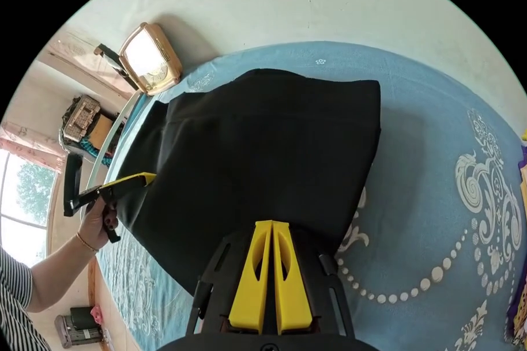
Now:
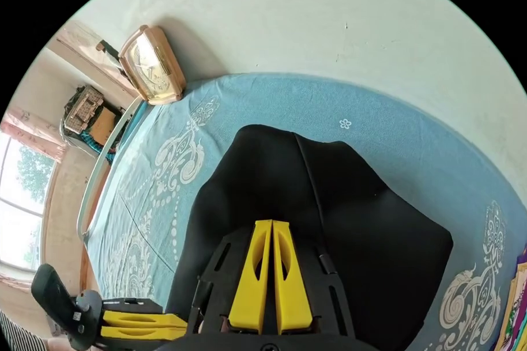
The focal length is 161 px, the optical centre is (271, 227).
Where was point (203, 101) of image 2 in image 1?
[200, 77]
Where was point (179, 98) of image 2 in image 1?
[177, 82]
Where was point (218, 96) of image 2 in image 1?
[212, 70]
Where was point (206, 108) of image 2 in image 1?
[203, 80]
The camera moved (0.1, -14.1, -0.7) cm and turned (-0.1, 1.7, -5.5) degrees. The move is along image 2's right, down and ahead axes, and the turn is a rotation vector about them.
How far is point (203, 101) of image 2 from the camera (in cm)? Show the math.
Same point in image 1: (200, 77)
Lens distortion: too large to triangulate
Depth ≈ 35.0 cm
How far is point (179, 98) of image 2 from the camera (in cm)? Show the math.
Same point in image 1: (177, 82)
Lens distortion: too large to triangulate
Depth ≈ 39.5 cm
